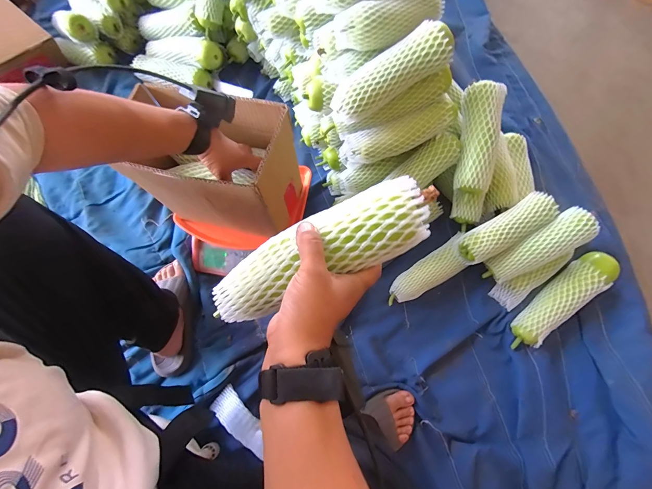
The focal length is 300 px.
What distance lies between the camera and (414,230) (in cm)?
27.2

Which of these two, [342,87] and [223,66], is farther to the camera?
[223,66]

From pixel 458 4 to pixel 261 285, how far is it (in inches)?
50.76

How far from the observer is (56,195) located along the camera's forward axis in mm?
937

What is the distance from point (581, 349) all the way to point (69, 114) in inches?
38.23

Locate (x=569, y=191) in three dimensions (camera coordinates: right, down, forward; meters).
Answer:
(0.647, -0.140, 0.807)

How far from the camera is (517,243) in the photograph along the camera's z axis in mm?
678

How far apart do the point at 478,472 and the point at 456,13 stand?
1.363 metres

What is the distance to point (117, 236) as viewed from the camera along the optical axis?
84.8 cm

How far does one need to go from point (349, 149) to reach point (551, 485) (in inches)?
31.05

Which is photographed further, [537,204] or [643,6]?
[643,6]

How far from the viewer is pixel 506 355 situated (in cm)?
68.7

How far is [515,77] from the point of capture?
983 mm

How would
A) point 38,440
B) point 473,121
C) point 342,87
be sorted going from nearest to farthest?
point 38,440, point 342,87, point 473,121

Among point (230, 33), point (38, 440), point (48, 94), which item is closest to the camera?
point (38, 440)

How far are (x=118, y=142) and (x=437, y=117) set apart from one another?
0.573 m

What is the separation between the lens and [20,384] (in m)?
0.209

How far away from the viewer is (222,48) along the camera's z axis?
1.059 metres

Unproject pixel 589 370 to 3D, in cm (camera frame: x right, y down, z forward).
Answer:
(57.5, 27.4, 66.4)

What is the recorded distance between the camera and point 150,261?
80.1 cm

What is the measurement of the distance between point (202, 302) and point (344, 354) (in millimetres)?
573

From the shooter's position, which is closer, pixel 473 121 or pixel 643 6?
pixel 473 121

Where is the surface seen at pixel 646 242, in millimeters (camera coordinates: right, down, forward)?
(845, -5, 802)
